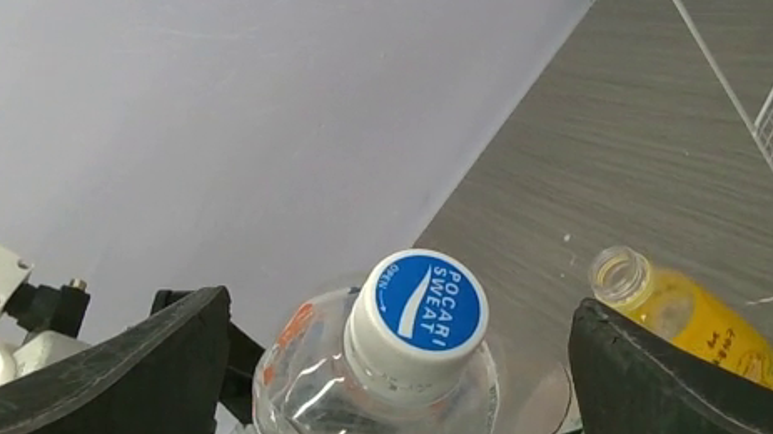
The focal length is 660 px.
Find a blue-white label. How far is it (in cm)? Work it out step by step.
Location: (426, 297)
Endpoints: (380, 279), (477, 327)
Apparent size = √((477 − 380)² + (327 − 279)²) = 108 px
Physical size ≈ 2.4 cm
Depth = focal length × physical size / apparent size = 660 × 2.4 / 108 = 14.7 cm
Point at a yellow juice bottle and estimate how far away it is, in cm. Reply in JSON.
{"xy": [660, 297], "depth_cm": 31.9}
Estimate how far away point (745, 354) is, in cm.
34.3
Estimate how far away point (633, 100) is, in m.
0.694
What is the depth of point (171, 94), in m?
0.720
